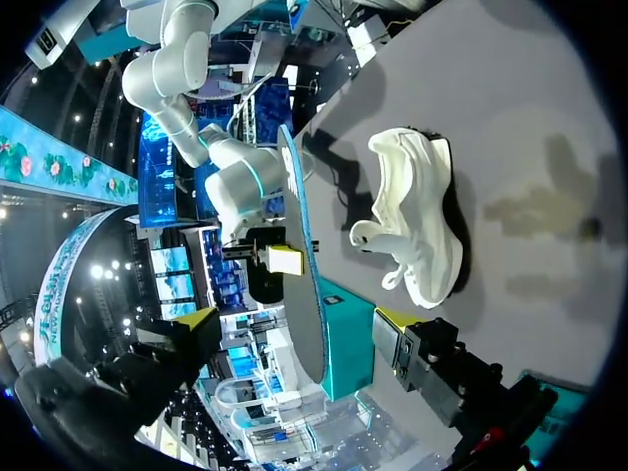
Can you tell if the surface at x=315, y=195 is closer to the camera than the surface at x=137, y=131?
yes
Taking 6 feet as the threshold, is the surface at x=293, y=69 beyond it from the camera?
yes
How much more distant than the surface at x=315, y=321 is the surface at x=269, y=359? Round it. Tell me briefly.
It's 15 feet farther away.
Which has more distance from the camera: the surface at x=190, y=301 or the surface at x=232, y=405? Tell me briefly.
The surface at x=190, y=301 is farther.
